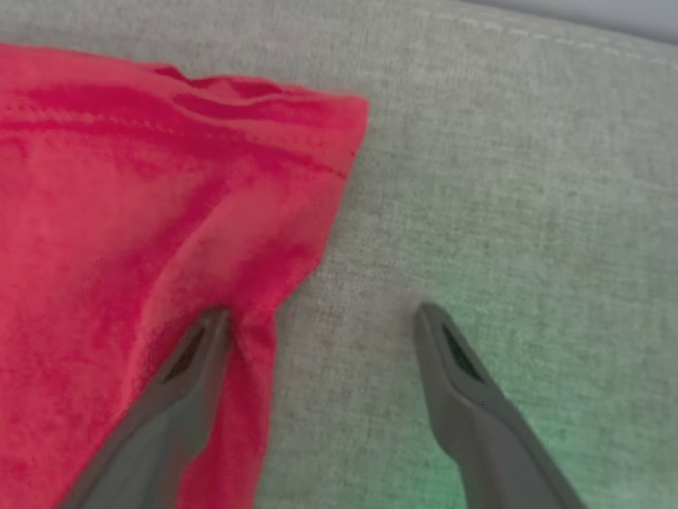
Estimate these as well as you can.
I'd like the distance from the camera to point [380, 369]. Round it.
12 cm
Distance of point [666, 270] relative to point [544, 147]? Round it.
5 cm
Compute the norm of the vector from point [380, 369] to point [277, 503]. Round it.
4 cm
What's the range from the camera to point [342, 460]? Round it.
11 cm
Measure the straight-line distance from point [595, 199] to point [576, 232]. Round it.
1 cm
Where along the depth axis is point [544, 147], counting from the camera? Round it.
13 cm
